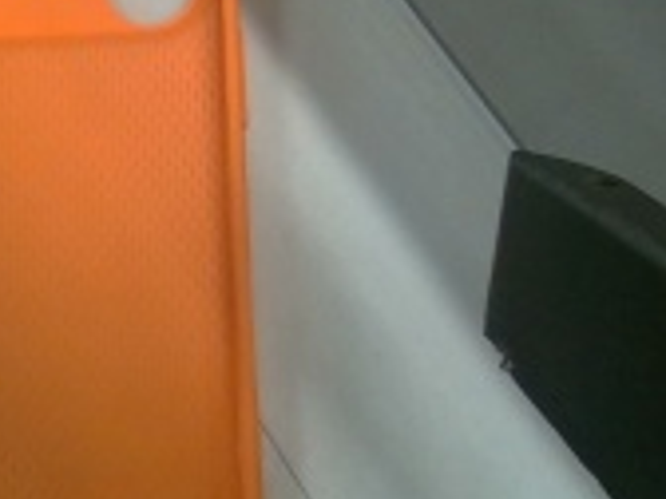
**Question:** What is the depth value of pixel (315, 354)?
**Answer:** Roughly 15.9 centimetres

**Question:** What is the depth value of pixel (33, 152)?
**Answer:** Roughly 15.2 centimetres

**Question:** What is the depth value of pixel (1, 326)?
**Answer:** Roughly 14.9 centimetres

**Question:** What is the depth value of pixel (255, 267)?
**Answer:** Roughly 15.9 centimetres

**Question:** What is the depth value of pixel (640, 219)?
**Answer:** Roughly 9.0 centimetres

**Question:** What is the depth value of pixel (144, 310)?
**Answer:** Roughly 15.3 centimetres

